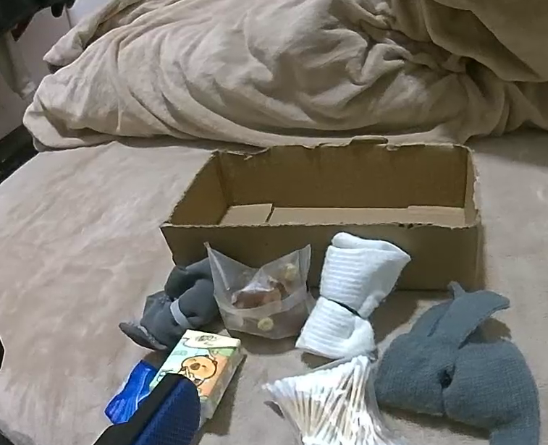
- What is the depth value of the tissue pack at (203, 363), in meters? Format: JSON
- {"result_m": 0.294}
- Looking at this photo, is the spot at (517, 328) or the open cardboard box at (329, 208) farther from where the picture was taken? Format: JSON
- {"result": "open cardboard box at (329, 208)"}
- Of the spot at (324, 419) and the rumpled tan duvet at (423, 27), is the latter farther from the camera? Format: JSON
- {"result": true}
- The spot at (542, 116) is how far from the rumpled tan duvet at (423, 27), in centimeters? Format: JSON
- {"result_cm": 18.5}
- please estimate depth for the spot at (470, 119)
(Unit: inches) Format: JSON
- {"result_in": 19.3}
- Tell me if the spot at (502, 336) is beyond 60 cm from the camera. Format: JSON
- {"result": false}
